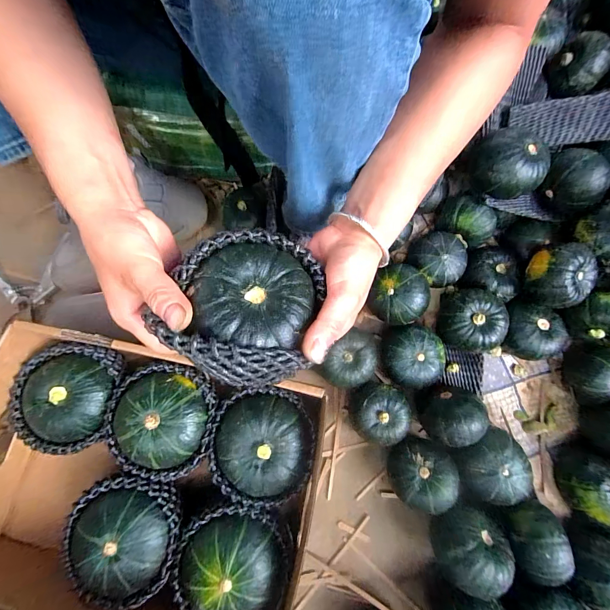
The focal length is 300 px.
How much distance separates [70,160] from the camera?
22.3 centimetres

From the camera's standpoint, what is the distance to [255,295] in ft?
0.72

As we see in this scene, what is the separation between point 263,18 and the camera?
0.391 feet

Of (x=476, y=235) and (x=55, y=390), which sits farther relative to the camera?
(x=476, y=235)

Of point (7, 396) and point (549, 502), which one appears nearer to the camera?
point (7, 396)

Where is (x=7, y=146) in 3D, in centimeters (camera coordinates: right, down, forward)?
(-33.6, -17.9, 34.3)

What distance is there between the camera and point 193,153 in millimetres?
488

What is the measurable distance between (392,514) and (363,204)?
0.44 metres

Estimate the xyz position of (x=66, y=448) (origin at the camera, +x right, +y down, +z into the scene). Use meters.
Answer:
(-0.257, 0.154, 0.326)

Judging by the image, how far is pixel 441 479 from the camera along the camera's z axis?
0.40m

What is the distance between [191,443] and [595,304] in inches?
22.04

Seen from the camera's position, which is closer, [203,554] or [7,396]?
[203,554]

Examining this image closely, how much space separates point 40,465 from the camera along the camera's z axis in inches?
14.83

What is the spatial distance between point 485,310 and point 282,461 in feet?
1.11

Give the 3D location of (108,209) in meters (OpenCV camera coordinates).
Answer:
(-0.142, -0.069, 0.219)

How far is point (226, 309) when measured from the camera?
20.5cm

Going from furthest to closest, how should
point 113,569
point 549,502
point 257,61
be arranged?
1. point 549,502
2. point 113,569
3. point 257,61

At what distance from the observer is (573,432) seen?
1.490ft

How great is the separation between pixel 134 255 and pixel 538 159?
499 millimetres

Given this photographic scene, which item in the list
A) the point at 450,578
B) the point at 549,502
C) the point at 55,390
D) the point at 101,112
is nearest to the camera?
the point at 101,112

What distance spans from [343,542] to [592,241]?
0.55 meters

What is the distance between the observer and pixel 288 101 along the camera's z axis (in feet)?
0.53

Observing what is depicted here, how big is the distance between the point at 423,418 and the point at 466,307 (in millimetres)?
171
